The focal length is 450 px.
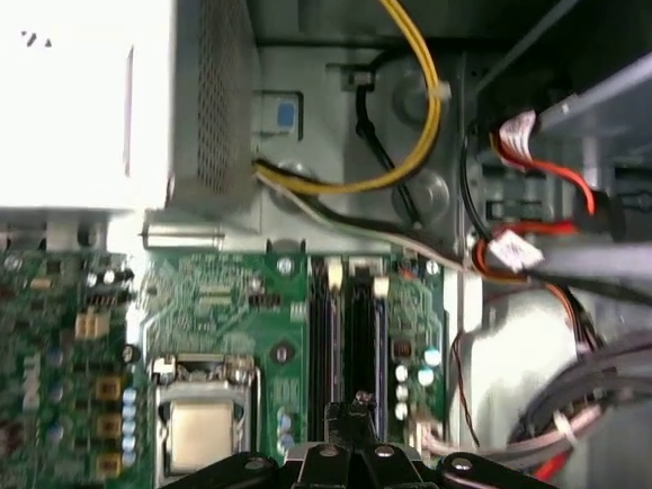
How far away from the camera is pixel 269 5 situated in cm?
19.7

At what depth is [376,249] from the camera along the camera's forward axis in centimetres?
22.8

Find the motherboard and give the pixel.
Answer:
(222,307)

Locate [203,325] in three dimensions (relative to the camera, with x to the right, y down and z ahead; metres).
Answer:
(-0.060, 0.040, 0.218)

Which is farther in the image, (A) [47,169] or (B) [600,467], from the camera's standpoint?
(B) [600,467]

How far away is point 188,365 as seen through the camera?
21.5cm

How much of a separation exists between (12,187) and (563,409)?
0.629 ft

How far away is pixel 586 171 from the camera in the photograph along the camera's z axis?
0.766 ft

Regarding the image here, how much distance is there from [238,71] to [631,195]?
0.210 metres

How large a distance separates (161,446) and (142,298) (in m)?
0.072

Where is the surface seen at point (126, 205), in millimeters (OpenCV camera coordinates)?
(-35, -7, 78)

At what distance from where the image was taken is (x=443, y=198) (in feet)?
0.772

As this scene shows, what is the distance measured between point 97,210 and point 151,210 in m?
0.011

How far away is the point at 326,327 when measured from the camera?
0.712ft

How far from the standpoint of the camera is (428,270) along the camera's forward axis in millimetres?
222

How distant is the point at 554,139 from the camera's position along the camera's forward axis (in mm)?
176

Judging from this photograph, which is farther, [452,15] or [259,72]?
[259,72]

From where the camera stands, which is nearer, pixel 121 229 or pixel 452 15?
pixel 452 15
